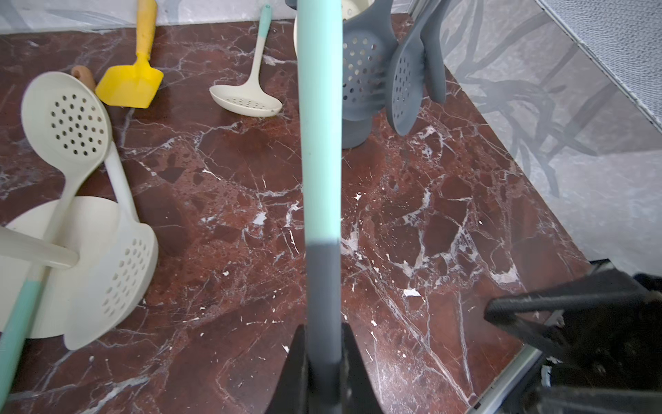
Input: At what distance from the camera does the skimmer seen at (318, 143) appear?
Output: ~5.9 centimetres
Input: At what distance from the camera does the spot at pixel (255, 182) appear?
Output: ~34.1 centimetres
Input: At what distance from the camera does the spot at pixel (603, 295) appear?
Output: ~13.2 centimetres
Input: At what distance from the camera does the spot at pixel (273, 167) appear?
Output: ~35.8 centimetres
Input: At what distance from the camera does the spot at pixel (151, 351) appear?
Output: ~24.4 centimetres
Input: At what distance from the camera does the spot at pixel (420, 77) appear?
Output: ~30.3 centimetres
